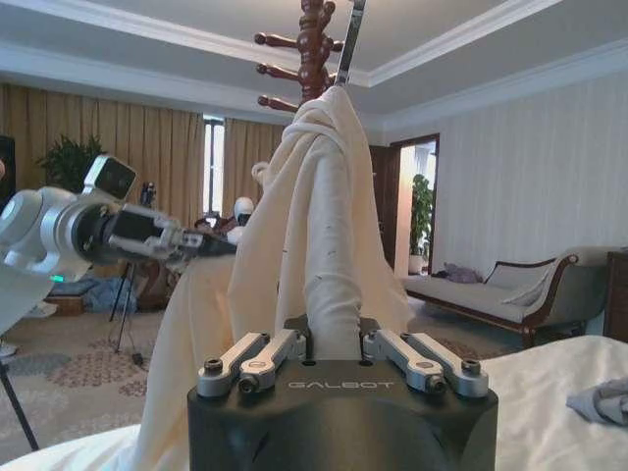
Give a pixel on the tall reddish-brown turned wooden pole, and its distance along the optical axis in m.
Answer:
(312, 44), 1.052 m

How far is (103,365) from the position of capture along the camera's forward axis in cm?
251.3

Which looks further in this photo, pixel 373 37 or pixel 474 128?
pixel 474 128

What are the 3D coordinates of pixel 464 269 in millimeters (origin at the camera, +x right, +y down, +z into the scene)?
(1665, 345, 4125)

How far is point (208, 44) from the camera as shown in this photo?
346.9 centimetres

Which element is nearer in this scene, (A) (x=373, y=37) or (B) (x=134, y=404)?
(B) (x=134, y=404)

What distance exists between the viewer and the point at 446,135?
4.66 m

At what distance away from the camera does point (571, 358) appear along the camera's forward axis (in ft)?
4.06

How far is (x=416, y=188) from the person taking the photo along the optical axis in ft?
18.53

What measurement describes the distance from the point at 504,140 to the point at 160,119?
4.07m

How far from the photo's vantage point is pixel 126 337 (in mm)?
3078

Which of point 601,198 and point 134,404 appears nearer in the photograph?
point 134,404

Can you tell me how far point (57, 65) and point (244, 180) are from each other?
2.45m

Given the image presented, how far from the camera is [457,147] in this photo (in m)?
4.50

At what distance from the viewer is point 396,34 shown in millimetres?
3326

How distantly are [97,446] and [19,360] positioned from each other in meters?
2.46

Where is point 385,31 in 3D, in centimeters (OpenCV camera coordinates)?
(64.4, -176.2, 327.2)

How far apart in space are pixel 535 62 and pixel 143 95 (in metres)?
3.98

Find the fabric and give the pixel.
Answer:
(314,216)
